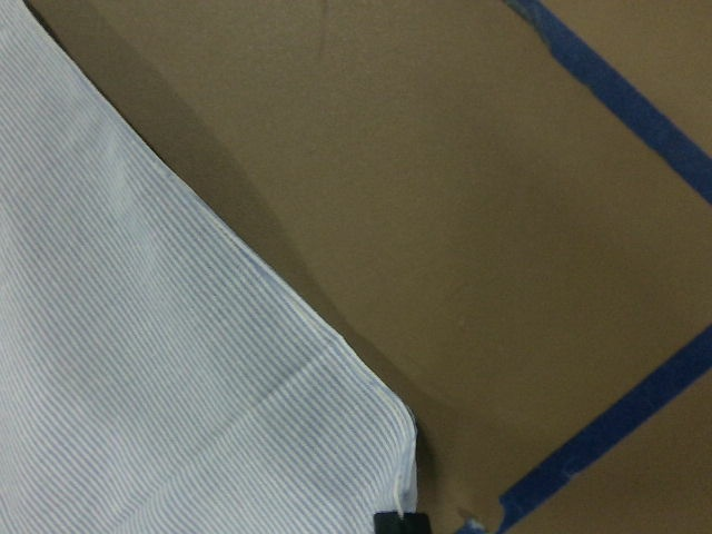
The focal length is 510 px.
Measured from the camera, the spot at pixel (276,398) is 18.8 centimeters away.
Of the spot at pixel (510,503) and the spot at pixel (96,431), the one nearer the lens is the spot at pixel (510,503).
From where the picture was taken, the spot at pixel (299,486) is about 18.3 centimeters away.
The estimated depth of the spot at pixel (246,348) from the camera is 19.2 centimeters.
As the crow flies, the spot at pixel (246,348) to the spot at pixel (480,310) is 8.6 centimeters.
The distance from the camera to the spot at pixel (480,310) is 17.5 centimeters.
